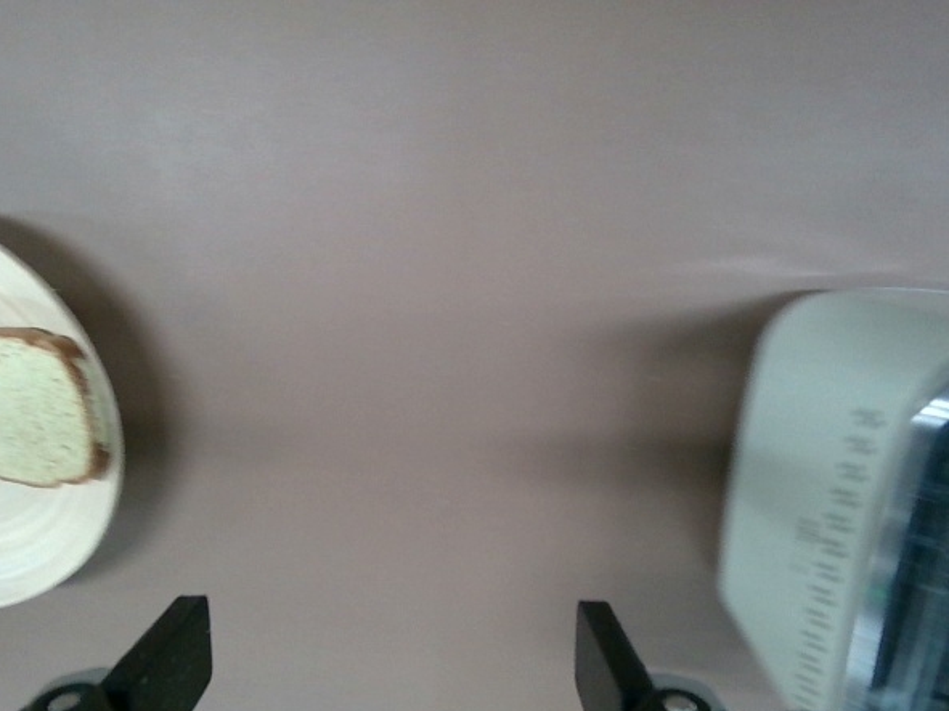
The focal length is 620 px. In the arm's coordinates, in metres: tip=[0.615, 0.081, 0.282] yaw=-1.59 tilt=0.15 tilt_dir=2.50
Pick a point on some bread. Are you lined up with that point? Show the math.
Bread: at (15, 408)
Going straight down, the gripper lands at: (455, 377)
Gap right in the picture ≈ -0.297 m
Gap up in the picture ≈ -0.013 m
Picture right, in the arm's axes = (cos(yaw), sin(yaw)) = (cos(-1.59), sin(-1.59)) = (-0.019, -1.000)
Picture up, in the arm's axes = (-sin(yaw), cos(yaw)) = (1.000, -0.019)
Move = gap right × picture right + gap up × picture up = -0.297 × (-0.019, -1.000) + (-0.013) × (1.000, -0.019) = (-0.007, 0.297) m
Goal = tip + move = (0.615, 0.081) + (-0.007, 0.297) = (0.608, 0.378) m
Length of the move = √((-0.007)² + 0.297²) = 0.297 m
Lined up (within 0.02 m)? 0.297 ≥ 0.02, so no
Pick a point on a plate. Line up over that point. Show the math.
Plate: at (2, 541)
Going straight down, the gripper lands at: (455, 377)
Gap right in the picture ≈ -0.346 m
Gap up in the picture ≈ -0.126 m
Picture right, in the arm's axes = (cos(yaw), sin(yaw)) = (cos(-1.59), sin(-1.59)) = (-0.019, -1.000)
Picture up, in the arm's axes = (-sin(yaw), cos(yaw)) = (1.000, -0.019)
Move = gap right × picture right + gap up × picture up = -0.346 × (-0.019, -1.000) + (-0.126) × (1.000, -0.019) = (-0.119, 0.348) m
Goal = tip + move = (0.615, 0.081) + (-0.119, 0.348) = (0.496, 0.429) m
Length of the move = √((-0.119)² + 0.348²) = 0.368 m
Lined up already (within 0.02 m)? 0.368 ≥ 0.02, so no
